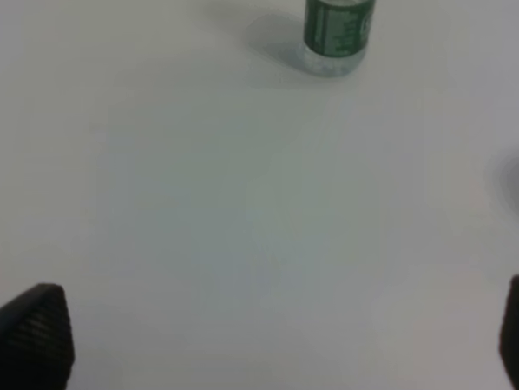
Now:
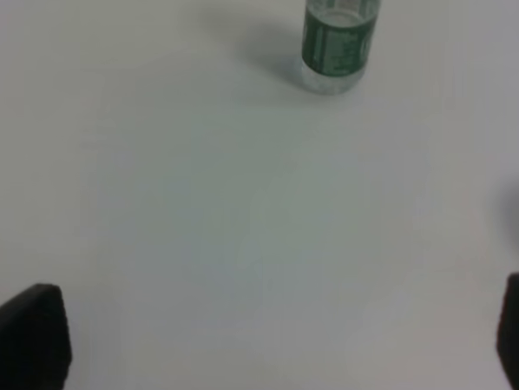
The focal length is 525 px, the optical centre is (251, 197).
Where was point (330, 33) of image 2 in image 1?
[330, 12]
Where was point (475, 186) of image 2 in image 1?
[476, 158]
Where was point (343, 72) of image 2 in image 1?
[344, 53]
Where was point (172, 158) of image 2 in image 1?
[181, 139]
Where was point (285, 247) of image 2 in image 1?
[293, 219]
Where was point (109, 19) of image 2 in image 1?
[118, 14]
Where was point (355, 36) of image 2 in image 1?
[355, 16]
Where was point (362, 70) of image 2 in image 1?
[363, 51]
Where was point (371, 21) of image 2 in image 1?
[370, 0]
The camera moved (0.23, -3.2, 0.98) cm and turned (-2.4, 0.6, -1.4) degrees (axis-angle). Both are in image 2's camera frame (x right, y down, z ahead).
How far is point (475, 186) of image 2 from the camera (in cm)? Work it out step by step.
In image 1: (476, 158)
Lens distortion: small
With the camera's turn undone = (476, 158) rotated by (2.4, -0.6, 1.4) degrees = (472, 141)
Parallax in y = 141 - 186 = -45 px
Pixels from centre = 141 - 197 = -56 px
Depth = (focal length * move down - pixels from centre * move ahead) / parallax = (525 * (-3.2) - (-56) * 0.98) / (-45) = (-1680 - (-54.88)) / (-45) = -1625.12 / (-45) = 36.1 cm
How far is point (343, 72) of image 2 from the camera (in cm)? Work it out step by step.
In image 1: (344, 53)
Lens distortion: small
With the camera's turn undone = (344, 53) rotated by (2.4, -0.6, 1.4) degrees = (343, 32)
Parallax in y = 32 - 72 = -40 px
Pixels from centre = 32 - 197 = -165 px
Depth = (focal length * move down - pixels from centre * move ahead) / parallax = (525 * (-3.2) - (-165) * 0.98) / (-40) = (-1680 - (-161.7)) / (-40) = -1518.3 / (-40) = 38.0 cm
